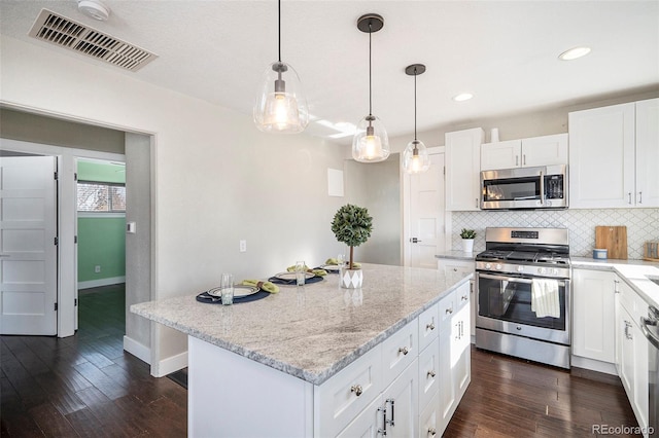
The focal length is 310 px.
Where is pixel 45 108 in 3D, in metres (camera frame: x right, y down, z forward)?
(-1.91, -0.74, 2.12)

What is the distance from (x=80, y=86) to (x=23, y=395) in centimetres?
235

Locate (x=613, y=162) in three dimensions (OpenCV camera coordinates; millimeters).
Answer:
(2559, -506, 2838)

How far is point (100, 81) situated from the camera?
2363 mm

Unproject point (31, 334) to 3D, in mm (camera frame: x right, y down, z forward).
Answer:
(-3398, 1320, 3586)

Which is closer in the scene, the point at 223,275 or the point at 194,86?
the point at 223,275

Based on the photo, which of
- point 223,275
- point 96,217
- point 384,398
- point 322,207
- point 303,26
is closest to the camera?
point 384,398

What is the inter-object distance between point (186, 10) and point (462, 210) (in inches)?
128

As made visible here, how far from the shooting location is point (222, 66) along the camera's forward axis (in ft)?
7.73

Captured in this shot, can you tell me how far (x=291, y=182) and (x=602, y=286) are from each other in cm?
324

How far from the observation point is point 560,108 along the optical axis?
130 inches

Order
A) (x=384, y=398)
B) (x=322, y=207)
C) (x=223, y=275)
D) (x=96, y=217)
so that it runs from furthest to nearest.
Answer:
(x=96, y=217)
(x=322, y=207)
(x=223, y=275)
(x=384, y=398)

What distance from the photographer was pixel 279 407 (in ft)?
3.33

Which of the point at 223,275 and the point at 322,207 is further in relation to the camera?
the point at 322,207

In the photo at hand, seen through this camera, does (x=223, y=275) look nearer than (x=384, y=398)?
No

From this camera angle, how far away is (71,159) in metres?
3.67

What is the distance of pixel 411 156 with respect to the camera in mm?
2432

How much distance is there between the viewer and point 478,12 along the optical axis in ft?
5.74

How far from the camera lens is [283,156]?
386cm

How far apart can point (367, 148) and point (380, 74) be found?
791mm

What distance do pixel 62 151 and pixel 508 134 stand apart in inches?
201

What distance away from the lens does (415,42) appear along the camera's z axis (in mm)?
2033

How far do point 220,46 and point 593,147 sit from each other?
131 inches
